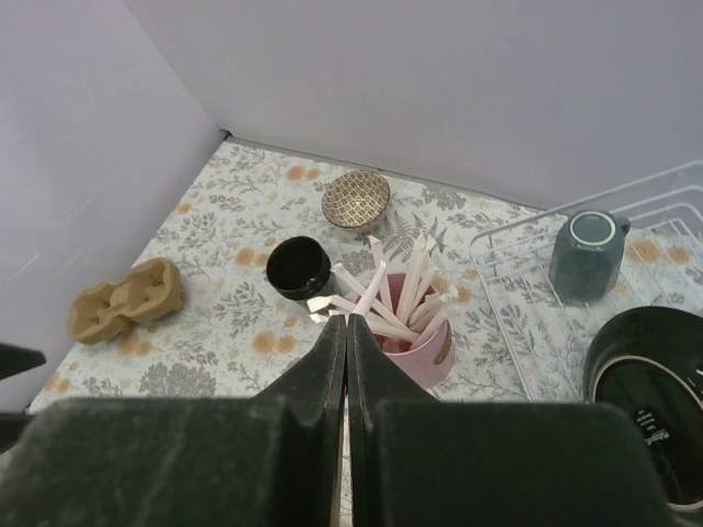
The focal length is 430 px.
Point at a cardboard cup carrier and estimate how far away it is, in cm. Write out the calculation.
Pixel: (123, 299)
Edge pixels: (68, 326), (180, 278)
Size in pixels = sqrt((180 - 68)^2 + (326 - 278)^2) = 122 px
True size ≈ 22.0 cm
Distance = focal length * true size / size in pixels = 430 * 22.0 / 122 = 77.5 cm
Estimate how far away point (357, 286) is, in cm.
50.5
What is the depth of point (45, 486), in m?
0.030
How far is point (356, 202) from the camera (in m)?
0.743
